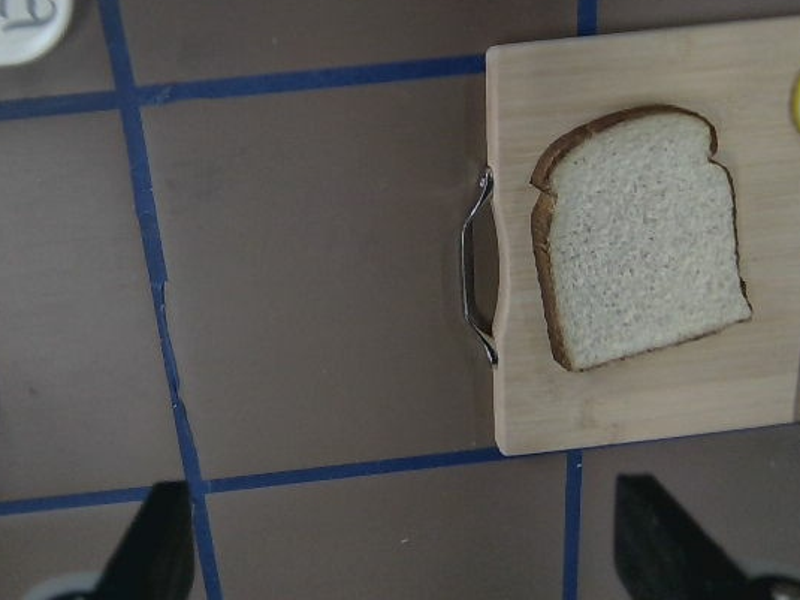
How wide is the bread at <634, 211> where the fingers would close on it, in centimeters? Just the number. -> 11.0
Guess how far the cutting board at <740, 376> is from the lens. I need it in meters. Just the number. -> 0.409
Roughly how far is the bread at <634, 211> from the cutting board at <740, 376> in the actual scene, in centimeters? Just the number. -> 12.9
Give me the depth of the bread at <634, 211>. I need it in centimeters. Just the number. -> 37.1
